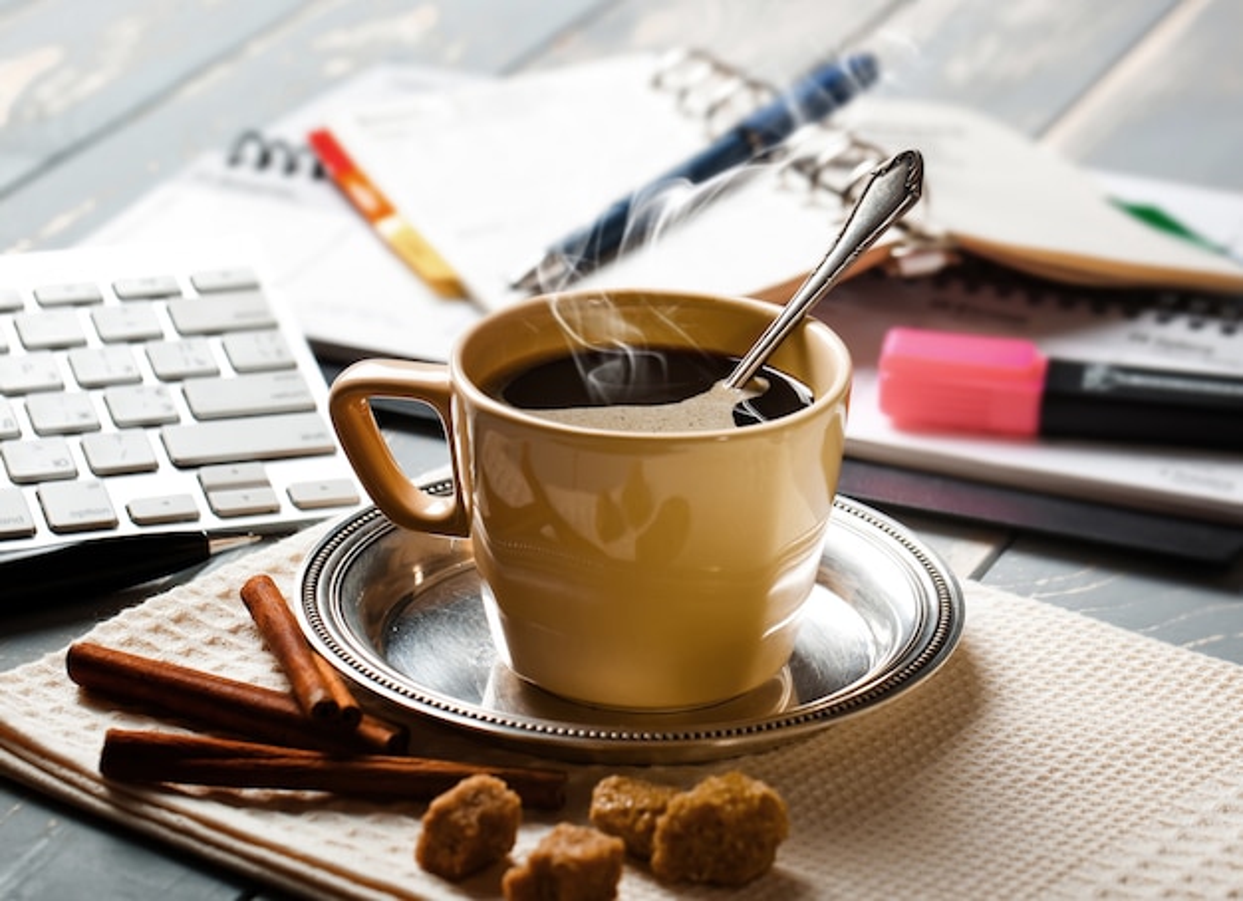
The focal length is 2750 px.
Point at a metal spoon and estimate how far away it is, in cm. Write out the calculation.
Pixel: (842, 253)
Opposite edges: (731, 387), (920, 153)
Span in pixels = √((920 - 731)² + (387 - 153)²) = 301 px
Actual span ≈ 6.5 cm
Distance = focal length · actual span / span in pixels = 2750 · 6.5 / 301 = 59.4 cm
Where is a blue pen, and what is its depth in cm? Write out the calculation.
Pixel: (707, 165)
Opposite edges: (513, 284), (874, 58)
Span in pixels = √((874 - 513)² + (284 - 58)²) = 426 px
Actual span ≈ 13.6 cm
Distance = focal length · actual span / span in pixels = 2750 · 13.6 / 426 = 87.8 cm
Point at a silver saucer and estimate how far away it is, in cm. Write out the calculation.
Pixel: (471, 689)
Opposite edges: (310, 636), (954, 647)
Span in pixels = √((954 - 310)² + (647 - 636)²) = 644 px
Actual span ≈ 13.9 cm
Distance = focal length · actual span / span in pixels = 2750 · 13.9 / 644 = 59.4 cm
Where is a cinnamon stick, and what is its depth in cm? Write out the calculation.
Pixel: (306, 769)
Opposite edges: (100, 757), (564, 788)
Span in pixels = √((564 - 100)² + (788 - 757)²) = 465 px
Actual span ≈ 9.2 cm
Distance = focal length · actual span / span in pixels = 2750 · 9.2 / 465 = 54.4 cm
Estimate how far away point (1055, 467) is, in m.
0.700
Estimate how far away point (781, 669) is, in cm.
58.7
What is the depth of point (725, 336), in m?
0.599
